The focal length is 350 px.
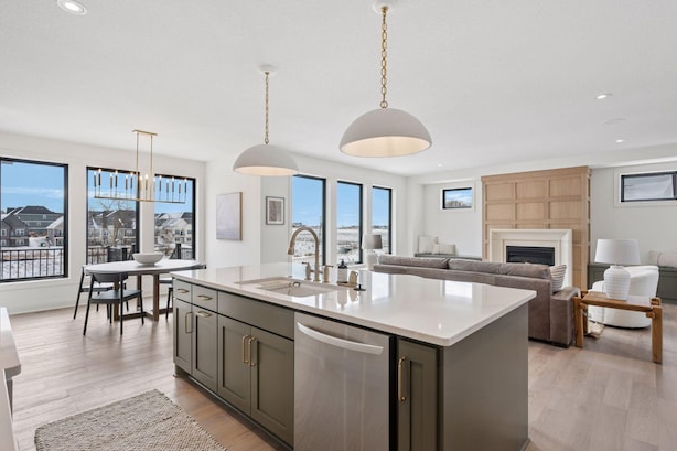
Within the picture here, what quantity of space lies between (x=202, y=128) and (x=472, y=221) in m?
6.24

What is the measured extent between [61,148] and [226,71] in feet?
12.7

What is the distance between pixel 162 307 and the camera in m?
5.45

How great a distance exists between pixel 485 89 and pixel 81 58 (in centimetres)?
341

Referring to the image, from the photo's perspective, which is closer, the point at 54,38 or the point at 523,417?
the point at 523,417

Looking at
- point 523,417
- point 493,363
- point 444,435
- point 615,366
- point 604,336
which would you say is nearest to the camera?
point 444,435

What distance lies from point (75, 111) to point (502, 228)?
724 centimetres

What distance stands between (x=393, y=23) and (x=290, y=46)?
0.75 meters

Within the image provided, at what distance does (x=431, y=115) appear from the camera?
4.02 meters

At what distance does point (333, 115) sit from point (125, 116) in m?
2.38

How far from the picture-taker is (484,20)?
87.1 inches

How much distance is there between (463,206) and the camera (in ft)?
27.7

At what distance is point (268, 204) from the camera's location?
19.2ft

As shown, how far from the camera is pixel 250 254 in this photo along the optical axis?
5921 millimetres

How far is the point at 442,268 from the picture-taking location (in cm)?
423

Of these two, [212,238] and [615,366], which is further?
[212,238]

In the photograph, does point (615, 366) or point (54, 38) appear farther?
point (615, 366)

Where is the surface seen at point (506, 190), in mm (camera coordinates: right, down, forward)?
(3461, -725, 7194)

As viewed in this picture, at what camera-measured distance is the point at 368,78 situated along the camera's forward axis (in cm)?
307

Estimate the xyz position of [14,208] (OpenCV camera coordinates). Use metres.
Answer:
(-4.56, -0.23, 4.95)

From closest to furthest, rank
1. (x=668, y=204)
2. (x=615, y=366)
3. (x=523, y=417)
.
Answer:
(x=523, y=417) < (x=615, y=366) < (x=668, y=204)

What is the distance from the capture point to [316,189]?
6.90 metres

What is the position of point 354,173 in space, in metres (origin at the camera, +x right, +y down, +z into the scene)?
(0.34, -1.10, 7.44)
